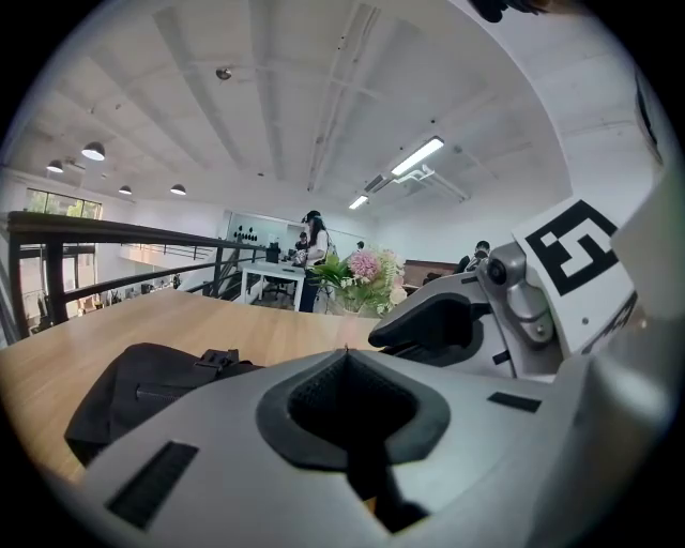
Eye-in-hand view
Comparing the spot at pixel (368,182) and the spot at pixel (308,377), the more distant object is the spot at pixel (368,182).
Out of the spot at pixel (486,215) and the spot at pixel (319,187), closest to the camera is the spot at pixel (486,215).
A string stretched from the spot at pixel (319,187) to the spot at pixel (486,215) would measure 16 feet.
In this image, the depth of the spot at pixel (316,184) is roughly 15 feet.
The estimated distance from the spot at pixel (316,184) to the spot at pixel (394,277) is 17 feet.
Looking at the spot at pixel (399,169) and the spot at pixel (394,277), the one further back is the spot at pixel (399,169).
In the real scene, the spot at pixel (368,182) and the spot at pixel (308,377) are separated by 16 feet, point to point.
